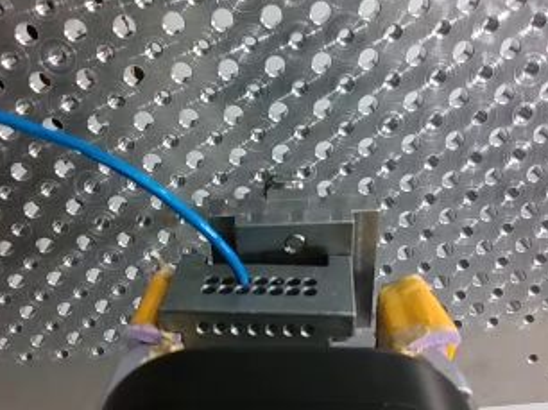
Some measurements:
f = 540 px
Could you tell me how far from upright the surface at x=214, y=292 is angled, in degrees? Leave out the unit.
4
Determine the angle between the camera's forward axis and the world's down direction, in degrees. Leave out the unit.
28
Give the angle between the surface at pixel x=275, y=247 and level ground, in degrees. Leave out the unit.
6
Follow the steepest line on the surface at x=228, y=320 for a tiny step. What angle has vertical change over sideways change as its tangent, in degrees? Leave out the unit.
13
